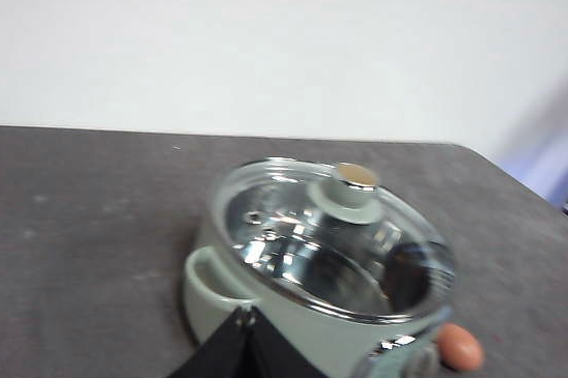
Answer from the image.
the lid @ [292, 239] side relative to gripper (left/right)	Right
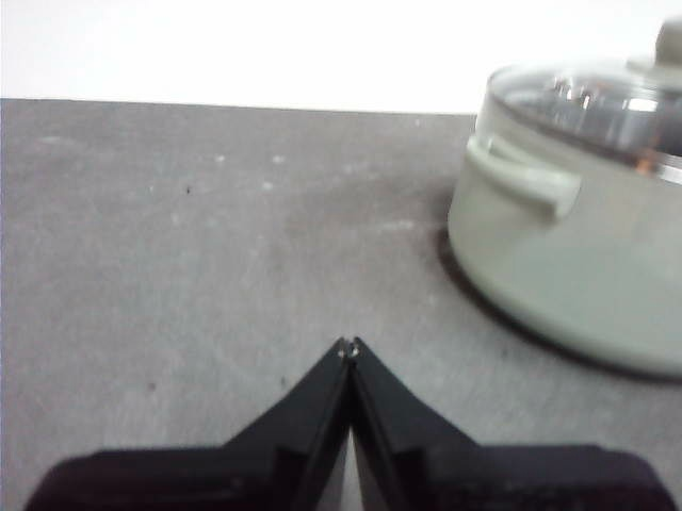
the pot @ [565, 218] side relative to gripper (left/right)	Right
